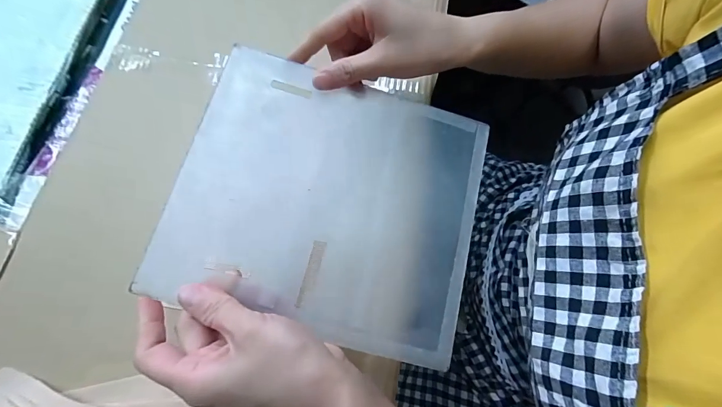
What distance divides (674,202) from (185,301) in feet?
0.922

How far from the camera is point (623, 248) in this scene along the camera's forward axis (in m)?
0.195

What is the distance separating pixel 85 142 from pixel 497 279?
0.455m

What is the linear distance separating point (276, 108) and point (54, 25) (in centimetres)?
33.3

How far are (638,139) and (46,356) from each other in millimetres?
455

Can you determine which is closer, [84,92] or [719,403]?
[719,403]

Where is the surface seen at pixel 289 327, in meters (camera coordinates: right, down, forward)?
(-0.042, 0.073, 0.206)

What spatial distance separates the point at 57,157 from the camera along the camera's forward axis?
36.3cm

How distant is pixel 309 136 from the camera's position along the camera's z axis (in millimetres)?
271

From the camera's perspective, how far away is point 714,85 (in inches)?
6.80

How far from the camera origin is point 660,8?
0.799 feet

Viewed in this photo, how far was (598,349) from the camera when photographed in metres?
0.185

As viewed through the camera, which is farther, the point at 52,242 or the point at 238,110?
the point at 52,242

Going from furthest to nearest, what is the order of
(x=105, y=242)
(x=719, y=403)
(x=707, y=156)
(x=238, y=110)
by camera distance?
1. (x=105, y=242)
2. (x=238, y=110)
3. (x=707, y=156)
4. (x=719, y=403)

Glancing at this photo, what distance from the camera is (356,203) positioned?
0.266 metres

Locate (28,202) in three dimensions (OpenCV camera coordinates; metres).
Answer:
(-0.314, -0.001, 0.343)

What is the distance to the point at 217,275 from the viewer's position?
237 millimetres

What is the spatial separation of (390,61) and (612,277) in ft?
0.667

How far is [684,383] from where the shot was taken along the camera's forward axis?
6.12 inches

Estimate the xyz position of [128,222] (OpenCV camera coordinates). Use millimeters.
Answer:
(-211, 17, 327)

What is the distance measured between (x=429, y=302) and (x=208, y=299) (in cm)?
14.7

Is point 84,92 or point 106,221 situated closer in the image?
point 106,221

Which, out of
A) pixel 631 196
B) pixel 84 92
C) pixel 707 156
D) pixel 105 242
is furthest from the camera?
pixel 84 92
